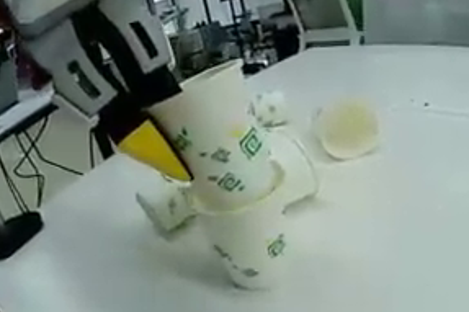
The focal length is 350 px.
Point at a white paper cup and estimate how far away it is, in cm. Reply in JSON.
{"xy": [247, 236], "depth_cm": 23.2}
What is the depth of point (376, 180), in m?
0.37
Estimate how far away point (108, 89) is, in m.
0.18
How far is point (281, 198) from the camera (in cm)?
24.0
